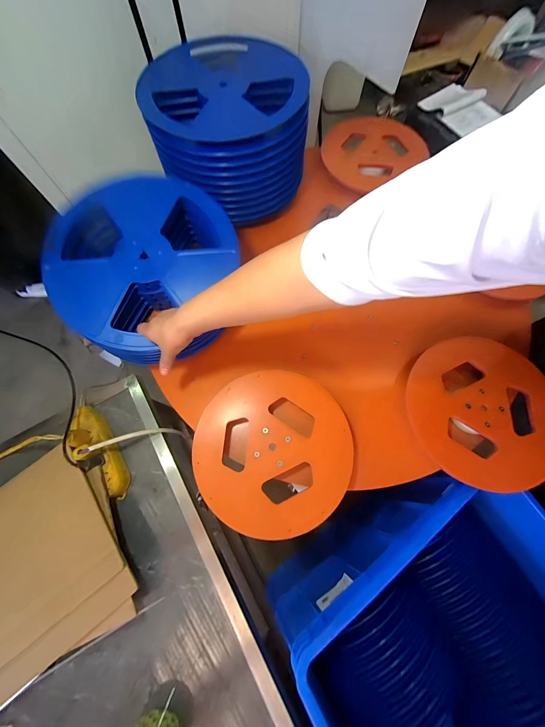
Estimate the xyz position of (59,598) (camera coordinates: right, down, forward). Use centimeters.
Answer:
(-33.4, 36.8, 41.2)

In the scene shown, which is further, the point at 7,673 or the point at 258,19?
the point at 258,19

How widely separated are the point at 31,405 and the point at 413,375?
132.2cm

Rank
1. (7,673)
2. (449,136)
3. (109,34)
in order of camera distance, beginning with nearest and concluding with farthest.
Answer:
(7,673) → (109,34) → (449,136)

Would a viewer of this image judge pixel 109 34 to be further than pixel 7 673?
Yes

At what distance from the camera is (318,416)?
479mm

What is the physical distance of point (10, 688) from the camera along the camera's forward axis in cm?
38.9

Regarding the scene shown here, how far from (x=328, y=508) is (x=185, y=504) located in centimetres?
28.6

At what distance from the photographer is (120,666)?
428 mm

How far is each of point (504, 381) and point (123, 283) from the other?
2.333ft

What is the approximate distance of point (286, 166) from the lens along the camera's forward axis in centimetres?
53.7

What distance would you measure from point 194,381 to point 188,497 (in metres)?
0.24

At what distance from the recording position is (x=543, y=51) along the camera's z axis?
4.027 ft

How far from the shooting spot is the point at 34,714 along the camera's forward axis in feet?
1.35

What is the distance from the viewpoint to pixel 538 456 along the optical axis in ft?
1.48

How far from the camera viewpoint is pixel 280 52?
52.3cm

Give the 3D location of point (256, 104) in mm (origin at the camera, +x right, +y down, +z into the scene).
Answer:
(-31, -521, 529)

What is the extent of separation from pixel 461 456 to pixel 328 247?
44.2cm

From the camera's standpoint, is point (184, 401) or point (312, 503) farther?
point (184, 401)

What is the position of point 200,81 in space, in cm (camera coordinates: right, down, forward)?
(-13.7, -53.6, 49.9)

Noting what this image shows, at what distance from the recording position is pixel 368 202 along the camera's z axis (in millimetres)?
205

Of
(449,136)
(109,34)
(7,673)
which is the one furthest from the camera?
(449,136)

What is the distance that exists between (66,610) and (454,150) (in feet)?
2.36
